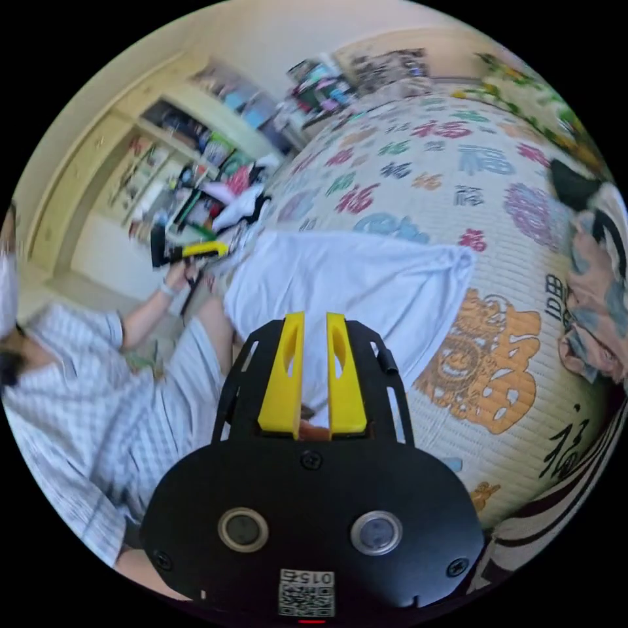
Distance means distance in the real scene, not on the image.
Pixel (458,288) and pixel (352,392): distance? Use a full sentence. The direct distance between pixel (458,288) and pixel (352,392) works out to 0.219 meters.
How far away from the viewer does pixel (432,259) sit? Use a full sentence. The depth of pixel (432,259) is 0.219 meters.
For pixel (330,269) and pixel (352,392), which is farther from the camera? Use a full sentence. Of the two, pixel (330,269) and pixel (352,392), the farther is pixel (330,269).
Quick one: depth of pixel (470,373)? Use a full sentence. The camera is separated from pixel (470,373) by 0.153 meters.
